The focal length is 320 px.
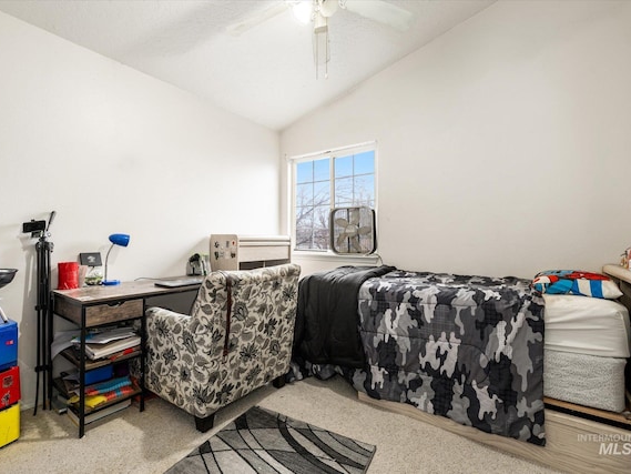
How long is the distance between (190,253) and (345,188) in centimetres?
178

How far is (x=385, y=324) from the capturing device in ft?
6.86

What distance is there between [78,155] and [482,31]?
3336 mm

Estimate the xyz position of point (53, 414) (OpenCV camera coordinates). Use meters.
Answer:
(-1.63, 1.10, 1.91)

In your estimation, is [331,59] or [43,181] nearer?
[43,181]

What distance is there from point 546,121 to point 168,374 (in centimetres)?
319

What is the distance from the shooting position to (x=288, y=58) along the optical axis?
108 inches

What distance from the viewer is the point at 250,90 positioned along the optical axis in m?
3.07

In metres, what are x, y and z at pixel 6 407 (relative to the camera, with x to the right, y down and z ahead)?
(-1.63, 0.90, 1.62)

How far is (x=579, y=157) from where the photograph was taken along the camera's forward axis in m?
2.37

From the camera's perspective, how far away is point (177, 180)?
9.37ft

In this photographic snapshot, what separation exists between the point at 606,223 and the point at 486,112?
1193mm

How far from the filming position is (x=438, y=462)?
1.63 metres

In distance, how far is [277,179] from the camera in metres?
3.97

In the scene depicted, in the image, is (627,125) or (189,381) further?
(627,125)

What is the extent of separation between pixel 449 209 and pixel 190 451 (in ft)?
8.57

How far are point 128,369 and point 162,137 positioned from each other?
73.8 inches

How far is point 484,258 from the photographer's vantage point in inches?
108

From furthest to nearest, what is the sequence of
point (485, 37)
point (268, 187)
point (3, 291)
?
point (268, 187) → point (485, 37) → point (3, 291)

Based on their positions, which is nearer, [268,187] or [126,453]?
[126,453]

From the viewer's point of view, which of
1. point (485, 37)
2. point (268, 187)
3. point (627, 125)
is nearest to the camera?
point (627, 125)

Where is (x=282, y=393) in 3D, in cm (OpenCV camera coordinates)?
(-24, 109, 223)

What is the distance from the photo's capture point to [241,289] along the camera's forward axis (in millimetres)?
1747
